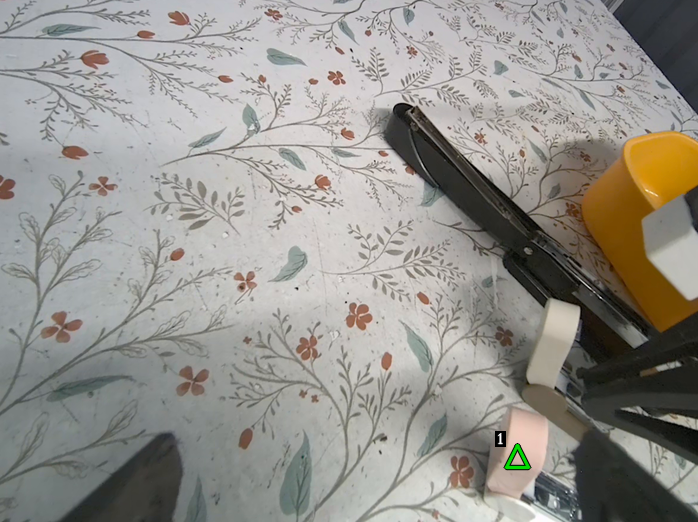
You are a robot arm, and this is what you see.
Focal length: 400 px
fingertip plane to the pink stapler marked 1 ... 5 centimeters.
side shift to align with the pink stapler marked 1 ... Right by 6 centimeters.
